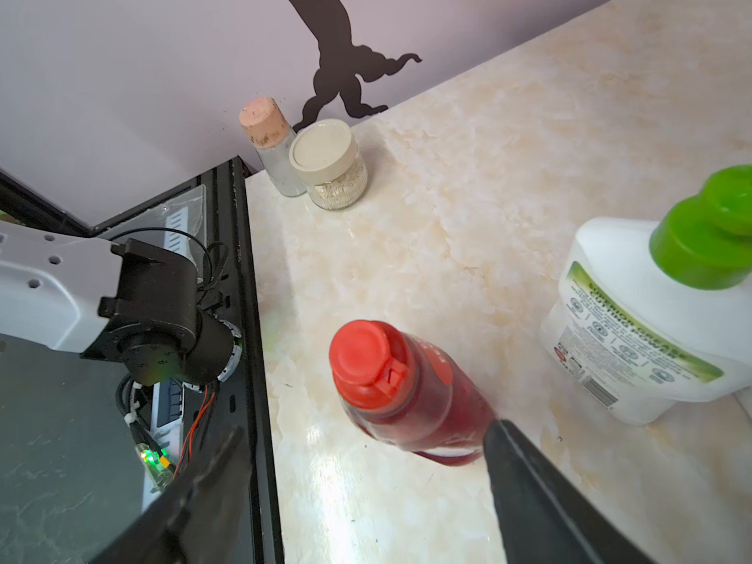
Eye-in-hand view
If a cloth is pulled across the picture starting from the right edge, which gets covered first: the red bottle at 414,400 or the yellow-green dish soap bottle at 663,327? the yellow-green dish soap bottle
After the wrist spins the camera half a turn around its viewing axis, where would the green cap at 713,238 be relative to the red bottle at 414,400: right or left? left
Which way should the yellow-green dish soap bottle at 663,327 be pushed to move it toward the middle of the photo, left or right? left
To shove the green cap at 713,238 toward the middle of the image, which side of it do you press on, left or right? right
